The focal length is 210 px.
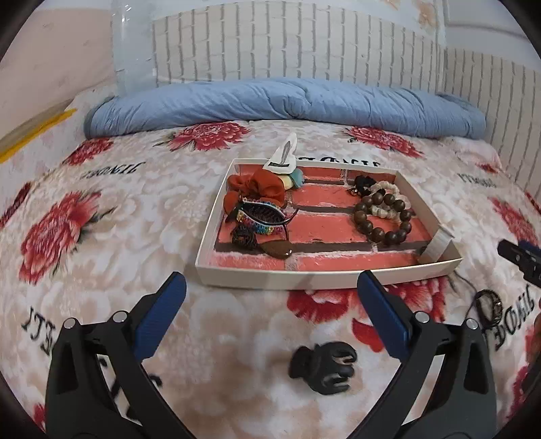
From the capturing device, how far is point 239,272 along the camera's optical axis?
18.5 centimetres

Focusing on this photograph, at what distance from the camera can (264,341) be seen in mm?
165

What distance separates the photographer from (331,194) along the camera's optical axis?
341 mm

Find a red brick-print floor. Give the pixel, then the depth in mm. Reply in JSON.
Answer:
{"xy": [332, 261], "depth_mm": 233}

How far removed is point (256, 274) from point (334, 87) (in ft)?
2.72

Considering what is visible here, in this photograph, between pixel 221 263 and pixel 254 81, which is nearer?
pixel 221 263

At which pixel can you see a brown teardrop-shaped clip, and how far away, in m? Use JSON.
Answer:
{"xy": [277, 251], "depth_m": 0.237}

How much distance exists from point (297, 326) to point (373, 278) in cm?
11.3

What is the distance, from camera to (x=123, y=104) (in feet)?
2.15

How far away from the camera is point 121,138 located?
668mm

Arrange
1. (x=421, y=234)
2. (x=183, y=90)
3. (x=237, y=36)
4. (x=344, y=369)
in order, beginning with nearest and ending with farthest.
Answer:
(x=344, y=369) < (x=421, y=234) < (x=183, y=90) < (x=237, y=36)

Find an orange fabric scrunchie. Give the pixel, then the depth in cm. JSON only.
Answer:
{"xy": [257, 189], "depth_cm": 28.1}

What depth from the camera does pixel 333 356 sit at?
129 millimetres

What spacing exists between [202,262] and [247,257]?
0.06 meters

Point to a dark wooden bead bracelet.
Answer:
[382, 220]

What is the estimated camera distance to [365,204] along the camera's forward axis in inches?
11.37

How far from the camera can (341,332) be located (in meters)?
0.17

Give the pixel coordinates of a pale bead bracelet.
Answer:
[385,189]

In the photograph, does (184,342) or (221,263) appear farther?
(221,263)

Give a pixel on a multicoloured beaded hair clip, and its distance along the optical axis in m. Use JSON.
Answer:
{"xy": [260, 216], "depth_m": 0.252}

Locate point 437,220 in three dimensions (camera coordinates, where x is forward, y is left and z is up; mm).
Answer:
(249, -259, -8)

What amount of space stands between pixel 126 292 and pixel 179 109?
27.15 inches

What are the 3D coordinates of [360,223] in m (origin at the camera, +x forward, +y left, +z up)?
(0.274, -0.126, -0.011)
